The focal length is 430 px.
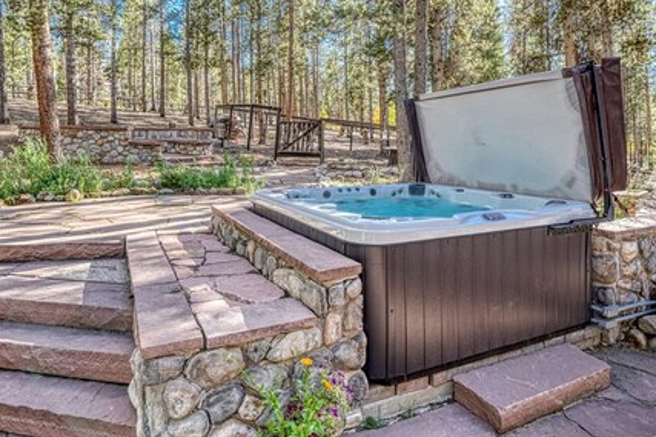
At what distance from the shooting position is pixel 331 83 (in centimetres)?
2908

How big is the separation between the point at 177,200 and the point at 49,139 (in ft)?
8.59

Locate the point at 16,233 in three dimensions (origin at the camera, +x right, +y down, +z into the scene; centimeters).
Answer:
(-264, 11, 359)

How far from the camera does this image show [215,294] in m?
2.29

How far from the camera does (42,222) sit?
401 centimetres

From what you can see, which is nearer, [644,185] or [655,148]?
[644,185]

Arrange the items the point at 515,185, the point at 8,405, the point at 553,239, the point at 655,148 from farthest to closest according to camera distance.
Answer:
the point at 655,148
the point at 515,185
the point at 553,239
the point at 8,405

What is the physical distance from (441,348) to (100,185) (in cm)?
514

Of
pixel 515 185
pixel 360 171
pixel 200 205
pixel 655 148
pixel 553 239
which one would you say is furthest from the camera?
pixel 655 148

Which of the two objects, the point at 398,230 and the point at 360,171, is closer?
the point at 398,230

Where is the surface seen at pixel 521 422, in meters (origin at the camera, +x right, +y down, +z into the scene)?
(0.91, 0.95, 2.15)

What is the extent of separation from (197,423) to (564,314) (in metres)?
2.26

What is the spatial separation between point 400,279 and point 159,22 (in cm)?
2078

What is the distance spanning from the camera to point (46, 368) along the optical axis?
2.30m

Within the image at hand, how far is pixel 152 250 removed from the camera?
3069 millimetres

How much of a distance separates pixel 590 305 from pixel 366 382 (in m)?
1.78

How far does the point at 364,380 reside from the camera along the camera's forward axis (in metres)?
2.14

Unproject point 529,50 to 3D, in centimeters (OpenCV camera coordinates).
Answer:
(740, -625, 1559)

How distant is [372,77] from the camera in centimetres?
1931

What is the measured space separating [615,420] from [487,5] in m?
14.9

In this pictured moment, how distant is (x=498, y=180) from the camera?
3.88 meters

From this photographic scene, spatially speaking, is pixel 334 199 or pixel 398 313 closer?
pixel 398 313

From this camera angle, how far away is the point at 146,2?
17.3m
